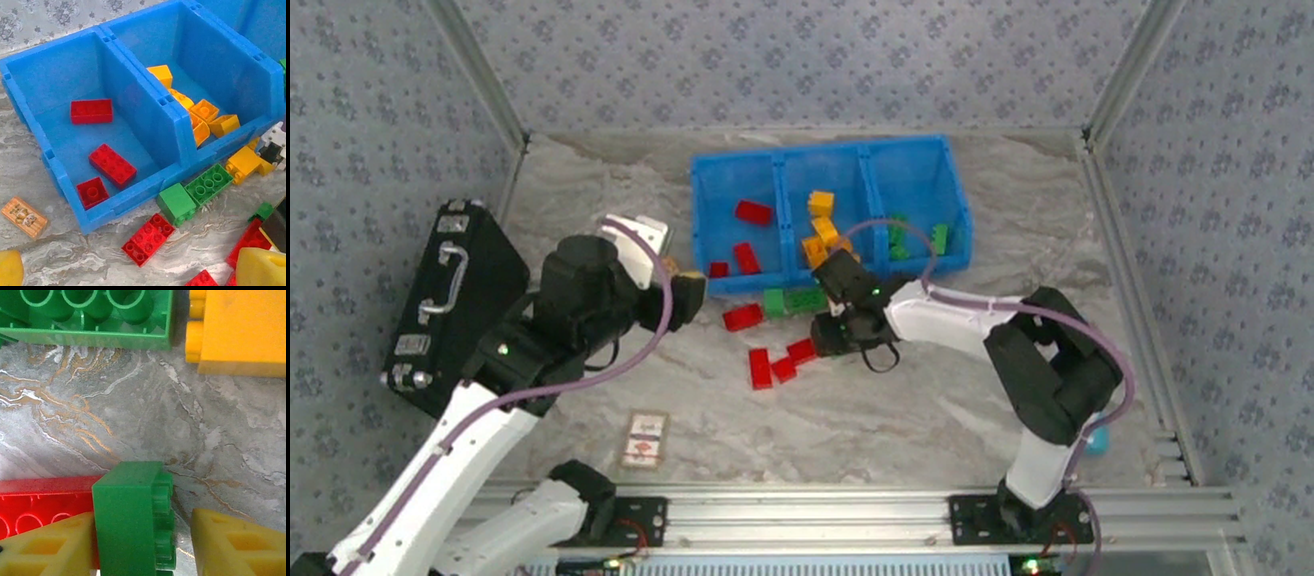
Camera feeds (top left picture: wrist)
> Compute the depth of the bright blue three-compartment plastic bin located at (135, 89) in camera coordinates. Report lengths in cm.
Roughly 38.2 cm.
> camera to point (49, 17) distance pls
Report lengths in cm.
It's about 56.6 cm away.
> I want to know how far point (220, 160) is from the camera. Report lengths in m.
Maybe 0.439 m.
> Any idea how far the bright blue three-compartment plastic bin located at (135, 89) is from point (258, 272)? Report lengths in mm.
Estimated: 323 mm.
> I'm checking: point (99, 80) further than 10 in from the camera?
yes
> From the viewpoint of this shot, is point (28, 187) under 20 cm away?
no
